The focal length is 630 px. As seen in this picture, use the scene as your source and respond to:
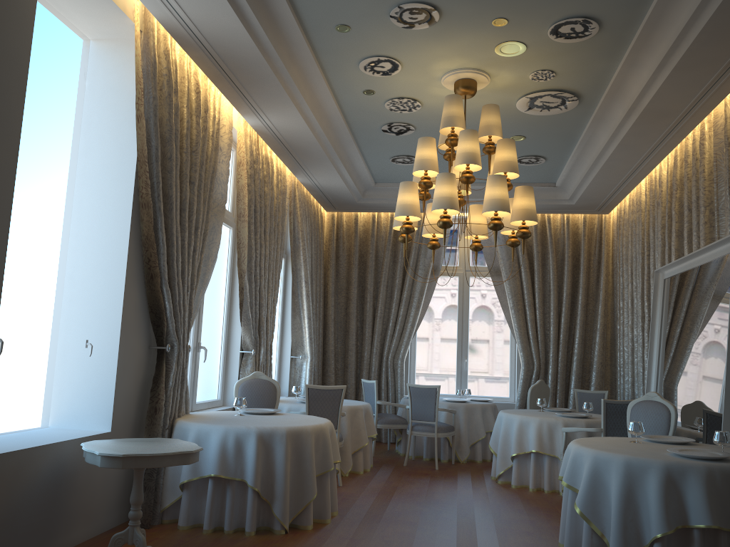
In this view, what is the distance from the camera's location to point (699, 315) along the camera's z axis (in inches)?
244

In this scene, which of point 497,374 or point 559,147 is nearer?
point 559,147

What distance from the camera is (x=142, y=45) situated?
530 cm

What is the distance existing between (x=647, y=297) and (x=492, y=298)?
9.00 meters

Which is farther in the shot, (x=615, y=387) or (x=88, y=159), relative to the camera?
(x=615, y=387)

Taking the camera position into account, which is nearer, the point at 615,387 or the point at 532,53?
the point at 532,53

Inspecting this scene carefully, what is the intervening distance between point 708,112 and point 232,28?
4760mm

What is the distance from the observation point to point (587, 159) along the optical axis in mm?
8574

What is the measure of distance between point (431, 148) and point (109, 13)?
301cm

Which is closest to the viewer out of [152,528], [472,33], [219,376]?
[152,528]

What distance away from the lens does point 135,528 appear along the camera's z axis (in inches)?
168

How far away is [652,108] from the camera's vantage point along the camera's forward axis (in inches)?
252

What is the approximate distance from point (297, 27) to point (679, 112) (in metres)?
3.95

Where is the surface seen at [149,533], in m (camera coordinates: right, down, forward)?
(-1.68, 2.03, 4.93)

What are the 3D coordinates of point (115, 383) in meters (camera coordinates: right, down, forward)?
(-1.98, 0.87, 5.02)

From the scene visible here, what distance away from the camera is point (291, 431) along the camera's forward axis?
5.26 metres

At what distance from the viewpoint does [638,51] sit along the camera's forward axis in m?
5.69

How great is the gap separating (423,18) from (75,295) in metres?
3.70

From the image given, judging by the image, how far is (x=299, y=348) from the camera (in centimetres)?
1020

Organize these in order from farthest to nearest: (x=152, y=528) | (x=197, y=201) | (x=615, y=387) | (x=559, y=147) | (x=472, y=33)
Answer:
(x=615, y=387) → (x=559, y=147) → (x=197, y=201) → (x=472, y=33) → (x=152, y=528)

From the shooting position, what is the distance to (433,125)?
784 centimetres

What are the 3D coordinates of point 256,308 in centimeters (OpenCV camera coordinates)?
(-135, 43, 789)

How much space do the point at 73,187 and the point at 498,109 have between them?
4.06 meters
